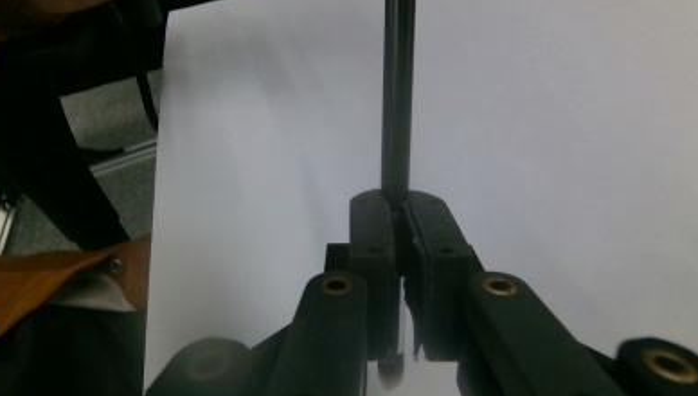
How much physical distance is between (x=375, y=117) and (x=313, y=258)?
11.8 centimetres

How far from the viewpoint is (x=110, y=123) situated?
1444 mm

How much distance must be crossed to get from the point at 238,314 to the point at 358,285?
0.521 feet

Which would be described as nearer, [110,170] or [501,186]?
[501,186]

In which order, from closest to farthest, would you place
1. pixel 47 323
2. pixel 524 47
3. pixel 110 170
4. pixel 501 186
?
pixel 501 186 → pixel 47 323 → pixel 524 47 → pixel 110 170

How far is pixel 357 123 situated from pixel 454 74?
8.7 centimetres

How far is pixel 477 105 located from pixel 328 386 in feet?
0.860

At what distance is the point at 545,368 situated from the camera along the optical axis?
0.164 feet

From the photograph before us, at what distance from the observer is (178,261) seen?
23.5 centimetres

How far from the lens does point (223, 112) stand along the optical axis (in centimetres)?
31.6

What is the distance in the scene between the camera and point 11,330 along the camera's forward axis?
0.269 meters

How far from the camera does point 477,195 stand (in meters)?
0.230

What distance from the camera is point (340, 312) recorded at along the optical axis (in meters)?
0.063

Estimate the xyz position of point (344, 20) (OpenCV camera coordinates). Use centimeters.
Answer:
(-0.4, -17.0, 37.4)

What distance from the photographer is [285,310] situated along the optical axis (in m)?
0.206

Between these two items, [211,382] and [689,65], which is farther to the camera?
[689,65]

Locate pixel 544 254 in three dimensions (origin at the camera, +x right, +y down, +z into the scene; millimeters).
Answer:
(102, 30, 201)

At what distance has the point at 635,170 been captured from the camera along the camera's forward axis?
0.733 feet

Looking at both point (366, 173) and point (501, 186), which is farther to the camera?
point (366, 173)

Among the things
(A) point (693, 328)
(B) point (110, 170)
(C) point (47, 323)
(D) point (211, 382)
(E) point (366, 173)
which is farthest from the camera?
(B) point (110, 170)

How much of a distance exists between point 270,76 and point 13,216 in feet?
4.827

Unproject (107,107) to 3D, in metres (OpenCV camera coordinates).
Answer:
(-0.925, -0.348, 1.514)

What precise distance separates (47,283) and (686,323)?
15.51 inches
